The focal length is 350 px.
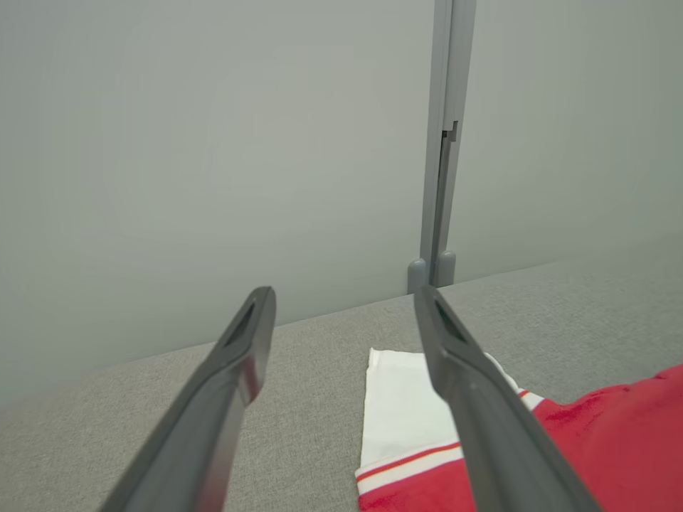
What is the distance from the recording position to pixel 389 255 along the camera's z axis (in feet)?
2.14

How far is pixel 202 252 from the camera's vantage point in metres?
0.54

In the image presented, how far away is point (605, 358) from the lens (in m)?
0.31

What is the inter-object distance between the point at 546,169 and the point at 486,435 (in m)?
0.73

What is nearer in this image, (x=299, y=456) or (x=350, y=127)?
(x=299, y=456)

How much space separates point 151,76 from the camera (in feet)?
1.32

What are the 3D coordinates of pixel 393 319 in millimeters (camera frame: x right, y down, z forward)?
(58, 71, 389)

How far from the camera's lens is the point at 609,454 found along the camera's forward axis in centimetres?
22.9

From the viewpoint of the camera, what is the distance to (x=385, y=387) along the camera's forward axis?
30.6 cm

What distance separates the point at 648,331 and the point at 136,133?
0.60 meters

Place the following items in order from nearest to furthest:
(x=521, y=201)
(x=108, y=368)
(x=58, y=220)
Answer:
(x=108, y=368), (x=58, y=220), (x=521, y=201)

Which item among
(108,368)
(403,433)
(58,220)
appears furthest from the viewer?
(58,220)

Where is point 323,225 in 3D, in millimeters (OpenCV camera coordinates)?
(-30, -50, 581)

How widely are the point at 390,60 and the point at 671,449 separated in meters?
0.51

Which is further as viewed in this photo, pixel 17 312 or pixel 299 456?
pixel 17 312

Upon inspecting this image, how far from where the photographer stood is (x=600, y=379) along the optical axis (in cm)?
28.9

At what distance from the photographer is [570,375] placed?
0.969 feet

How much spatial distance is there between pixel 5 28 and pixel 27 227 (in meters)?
0.23

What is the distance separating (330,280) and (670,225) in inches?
34.40

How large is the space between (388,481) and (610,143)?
0.76 metres

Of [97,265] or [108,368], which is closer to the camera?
[108,368]

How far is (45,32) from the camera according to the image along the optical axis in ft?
1.14

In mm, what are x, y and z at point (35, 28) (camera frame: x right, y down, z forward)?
(-313, -233, 342)
